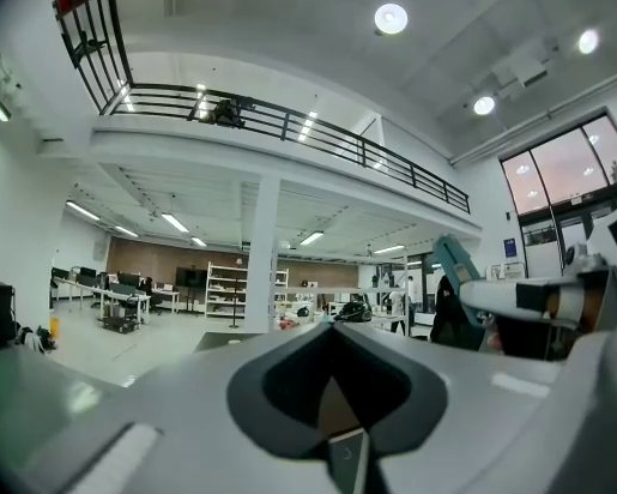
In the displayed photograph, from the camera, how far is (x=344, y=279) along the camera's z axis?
692.5 cm

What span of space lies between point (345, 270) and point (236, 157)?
598.1 cm

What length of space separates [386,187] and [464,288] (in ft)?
8.347

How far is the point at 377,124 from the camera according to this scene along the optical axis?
3.278 meters

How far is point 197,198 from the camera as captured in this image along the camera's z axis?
3.018m

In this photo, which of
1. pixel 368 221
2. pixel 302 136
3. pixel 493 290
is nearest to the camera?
pixel 493 290

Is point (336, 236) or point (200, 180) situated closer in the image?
point (200, 180)

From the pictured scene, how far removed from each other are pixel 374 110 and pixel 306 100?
2.294m

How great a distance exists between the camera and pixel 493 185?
3209 millimetres

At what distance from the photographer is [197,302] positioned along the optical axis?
19.048 feet

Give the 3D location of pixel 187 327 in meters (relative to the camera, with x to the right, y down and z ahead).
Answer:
(-3.111, 2.061, 4.072)

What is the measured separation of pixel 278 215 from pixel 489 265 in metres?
5.211

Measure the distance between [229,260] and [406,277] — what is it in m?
5.755

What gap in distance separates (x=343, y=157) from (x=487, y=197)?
14.202 ft

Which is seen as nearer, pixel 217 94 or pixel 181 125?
pixel 181 125

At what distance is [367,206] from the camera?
239.4 cm

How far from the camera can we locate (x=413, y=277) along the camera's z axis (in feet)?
18.750

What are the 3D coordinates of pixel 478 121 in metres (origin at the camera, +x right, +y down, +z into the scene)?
(4.896, -3.694, 3.251)

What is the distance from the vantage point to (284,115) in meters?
2.432

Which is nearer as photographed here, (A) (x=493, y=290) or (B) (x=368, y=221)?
(A) (x=493, y=290)

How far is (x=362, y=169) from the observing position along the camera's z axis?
85.61 inches

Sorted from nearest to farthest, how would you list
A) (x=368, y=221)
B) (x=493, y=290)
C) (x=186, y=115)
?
(x=493, y=290)
(x=186, y=115)
(x=368, y=221)

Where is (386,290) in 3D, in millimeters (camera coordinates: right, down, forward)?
(1016, 590, 2224)
